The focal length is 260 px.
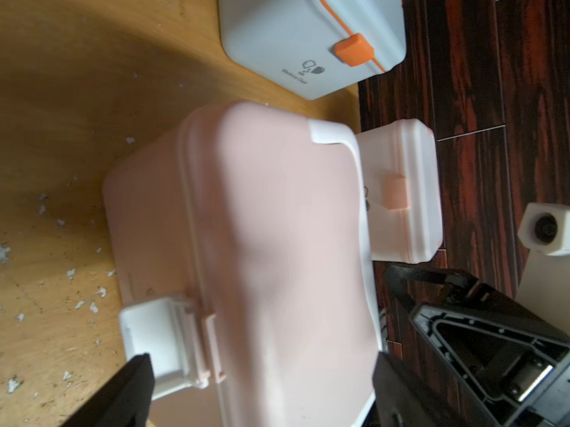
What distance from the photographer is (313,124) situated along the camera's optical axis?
155 mm

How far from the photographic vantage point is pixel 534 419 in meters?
0.174

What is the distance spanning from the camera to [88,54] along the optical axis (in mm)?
195

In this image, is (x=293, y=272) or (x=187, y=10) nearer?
(x=293, y=272)

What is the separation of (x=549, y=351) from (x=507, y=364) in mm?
24

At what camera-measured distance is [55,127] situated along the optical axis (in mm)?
174

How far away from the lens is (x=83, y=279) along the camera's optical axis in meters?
0.182

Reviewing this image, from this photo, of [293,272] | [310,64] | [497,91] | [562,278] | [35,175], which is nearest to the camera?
[293,272]

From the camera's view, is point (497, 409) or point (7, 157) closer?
point (7, 157)

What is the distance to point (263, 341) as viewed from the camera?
0.115 metres

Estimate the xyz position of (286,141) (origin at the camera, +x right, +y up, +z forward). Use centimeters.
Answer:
(0.0, 3.3, 13.3)

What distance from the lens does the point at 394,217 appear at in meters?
0.433

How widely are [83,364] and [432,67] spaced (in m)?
0.755

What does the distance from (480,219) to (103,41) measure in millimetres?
672

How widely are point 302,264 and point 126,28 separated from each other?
245mm

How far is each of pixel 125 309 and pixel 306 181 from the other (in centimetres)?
10.4

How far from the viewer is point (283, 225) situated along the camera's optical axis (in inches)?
5.05

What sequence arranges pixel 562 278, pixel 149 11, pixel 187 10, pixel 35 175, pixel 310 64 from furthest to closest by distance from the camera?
pixel 310 64 > pixel 187 10 > pixel 149 11 > pixel 562 278 > pixel 35 175

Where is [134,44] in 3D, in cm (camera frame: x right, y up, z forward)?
(-13.5, 14.2, 22.5)

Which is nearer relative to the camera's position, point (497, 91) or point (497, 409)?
point (497, 409)

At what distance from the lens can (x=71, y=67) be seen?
7.27 inches

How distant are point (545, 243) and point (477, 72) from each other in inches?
20.02

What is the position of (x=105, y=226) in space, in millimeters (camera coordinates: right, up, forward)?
(-144, -10, 197)
